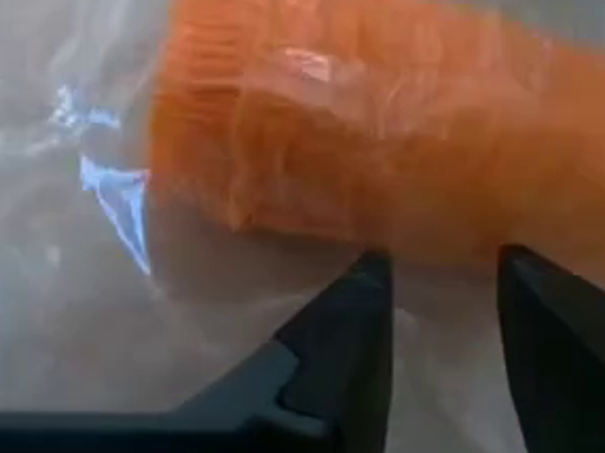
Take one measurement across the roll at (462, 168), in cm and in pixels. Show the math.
Actual size ≈ 4.3 cm
Edges: (441, 265), (496, 13)
Size in the image = sqrt((496 - 441)^2 + (265 - 13)^2) = 258 px
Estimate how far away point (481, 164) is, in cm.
10.3
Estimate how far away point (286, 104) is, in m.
0.097
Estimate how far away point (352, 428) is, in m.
0.060
